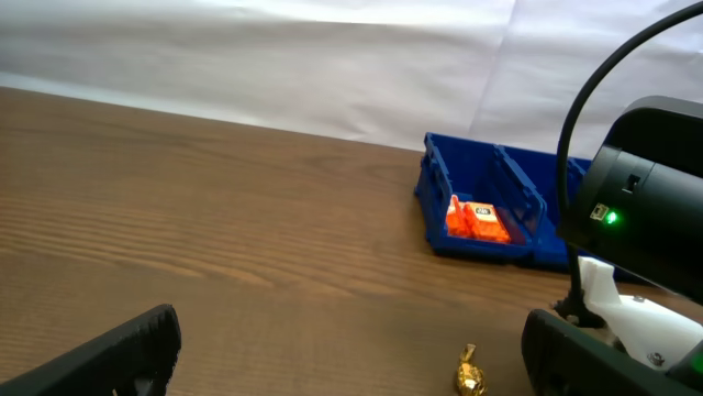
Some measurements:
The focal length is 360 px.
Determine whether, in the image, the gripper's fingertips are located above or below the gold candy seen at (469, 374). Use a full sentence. In the image, the gripper's fingertips are above the gold candy seen at (469, 374).
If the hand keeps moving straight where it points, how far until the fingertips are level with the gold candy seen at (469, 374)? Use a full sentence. Along the gripper's pointing direction, the gold candy seen at (469, 374) lies ahead of the fingertips by 11.0 centimeters.
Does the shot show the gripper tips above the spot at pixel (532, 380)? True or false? True.
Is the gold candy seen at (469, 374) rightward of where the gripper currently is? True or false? True.
